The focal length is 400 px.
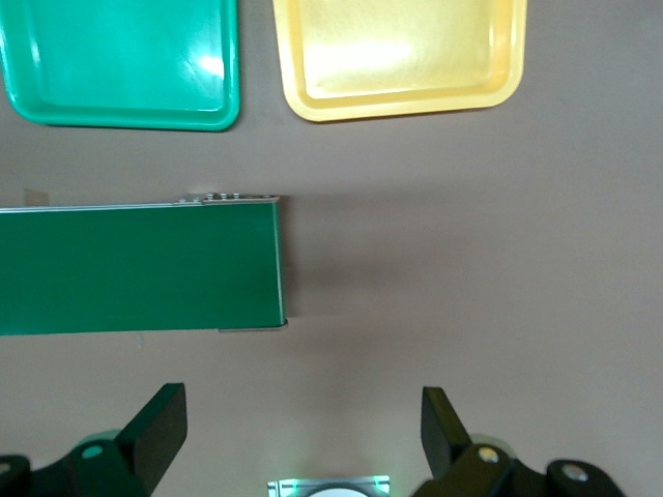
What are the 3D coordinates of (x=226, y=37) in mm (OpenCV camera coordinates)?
(-118, -233, 436)

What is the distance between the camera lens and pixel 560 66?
1.515 ft

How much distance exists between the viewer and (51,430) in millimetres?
602

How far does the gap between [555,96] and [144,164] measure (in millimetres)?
500

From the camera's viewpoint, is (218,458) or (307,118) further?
(218,458)

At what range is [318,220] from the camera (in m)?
0.510

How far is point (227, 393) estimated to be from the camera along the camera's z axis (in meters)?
0.588

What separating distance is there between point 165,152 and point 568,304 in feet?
1.867

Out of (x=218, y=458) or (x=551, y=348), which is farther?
(x=218, y=458)

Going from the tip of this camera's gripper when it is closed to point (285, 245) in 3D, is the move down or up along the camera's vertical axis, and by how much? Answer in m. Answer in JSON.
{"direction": "up", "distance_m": 0.065}

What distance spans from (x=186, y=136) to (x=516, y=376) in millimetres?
560

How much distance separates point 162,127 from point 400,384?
0.467 metres

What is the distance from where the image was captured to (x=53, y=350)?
56.0 centimetres

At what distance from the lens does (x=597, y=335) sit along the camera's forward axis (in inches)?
22.49

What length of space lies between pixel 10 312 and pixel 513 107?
2.099 ft

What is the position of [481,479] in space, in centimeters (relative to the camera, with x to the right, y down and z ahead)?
(3.5, 5.5, 9.5)

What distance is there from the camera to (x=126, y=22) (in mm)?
437

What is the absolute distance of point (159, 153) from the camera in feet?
1.579

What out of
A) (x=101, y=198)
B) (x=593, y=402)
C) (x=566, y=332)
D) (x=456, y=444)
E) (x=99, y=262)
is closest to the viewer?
(x=456, y=444)

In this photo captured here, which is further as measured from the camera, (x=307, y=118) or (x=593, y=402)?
(x=593, y=402)

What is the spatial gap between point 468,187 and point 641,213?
235 mm

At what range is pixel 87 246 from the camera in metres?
0.443

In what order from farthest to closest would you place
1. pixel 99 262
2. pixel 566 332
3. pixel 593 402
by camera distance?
pixel 593 402
pixel 566 332
pixel 99 262

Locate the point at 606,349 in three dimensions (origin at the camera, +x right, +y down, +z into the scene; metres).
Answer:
(0.397, 0.145, 0.578)

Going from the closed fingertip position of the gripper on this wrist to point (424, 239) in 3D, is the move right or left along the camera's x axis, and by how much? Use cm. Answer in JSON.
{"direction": "right", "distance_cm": 12.8}

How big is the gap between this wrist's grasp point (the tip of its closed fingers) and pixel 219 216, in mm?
313

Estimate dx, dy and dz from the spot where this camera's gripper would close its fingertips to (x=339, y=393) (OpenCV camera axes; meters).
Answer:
(0.018, 0.153, 0.427)
